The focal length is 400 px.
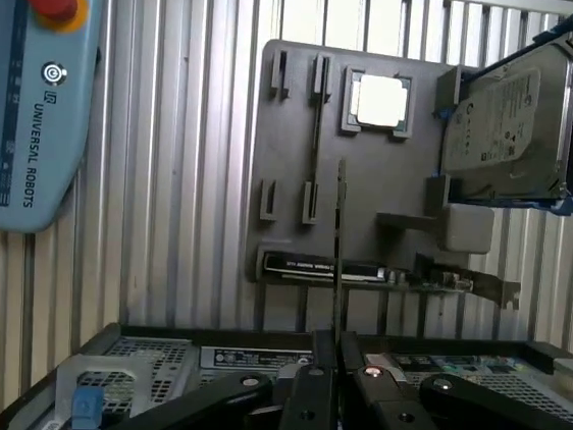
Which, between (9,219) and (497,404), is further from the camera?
(9,219)

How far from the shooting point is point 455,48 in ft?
1.253

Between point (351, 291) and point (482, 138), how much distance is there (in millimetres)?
175

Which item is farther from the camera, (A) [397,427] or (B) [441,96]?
(B) [441,96]

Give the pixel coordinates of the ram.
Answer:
[339,236]

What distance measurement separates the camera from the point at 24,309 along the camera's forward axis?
1.145 ft

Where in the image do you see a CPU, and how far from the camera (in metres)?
(381, 101), 0.354 metres

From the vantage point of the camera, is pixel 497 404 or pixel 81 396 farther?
pixel 81 396

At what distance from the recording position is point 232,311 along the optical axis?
0.365 meters

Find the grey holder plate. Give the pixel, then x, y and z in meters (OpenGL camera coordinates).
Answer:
[291, 236], at (0.004, -0.020, -0.362)

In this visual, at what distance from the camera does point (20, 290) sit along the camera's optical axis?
348 mm

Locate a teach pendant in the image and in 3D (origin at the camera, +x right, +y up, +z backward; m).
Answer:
(27, 103), at (-0.195, 0.084, -0.310)

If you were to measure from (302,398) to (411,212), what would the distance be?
0.306 meters

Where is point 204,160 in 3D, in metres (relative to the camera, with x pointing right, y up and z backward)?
(-0.072, 0.048, -0.361)

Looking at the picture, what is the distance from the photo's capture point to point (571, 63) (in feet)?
0.752

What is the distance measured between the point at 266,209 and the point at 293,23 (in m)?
0.171

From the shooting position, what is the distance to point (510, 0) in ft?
1.269

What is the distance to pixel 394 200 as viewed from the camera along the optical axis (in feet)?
1.218

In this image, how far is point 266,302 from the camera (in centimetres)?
36.8

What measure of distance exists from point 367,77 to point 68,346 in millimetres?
353

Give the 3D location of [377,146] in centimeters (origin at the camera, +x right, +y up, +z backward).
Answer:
(8.4, 6.3, -36.8)
